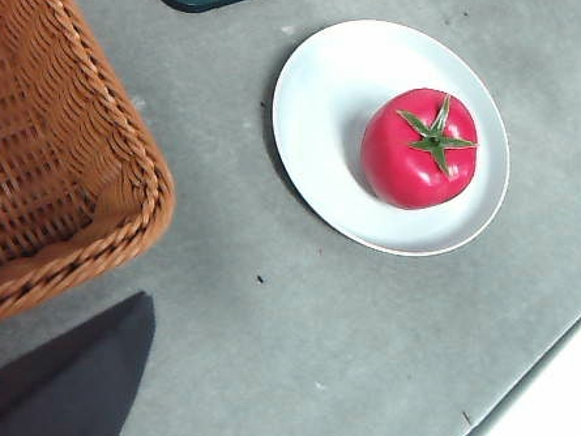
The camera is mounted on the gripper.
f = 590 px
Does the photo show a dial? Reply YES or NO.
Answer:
NO.
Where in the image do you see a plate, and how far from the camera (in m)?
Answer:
(320, 110), 0.43m
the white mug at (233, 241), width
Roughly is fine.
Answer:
Not visible.
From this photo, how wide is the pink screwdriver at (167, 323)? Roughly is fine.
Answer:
Not in frame.
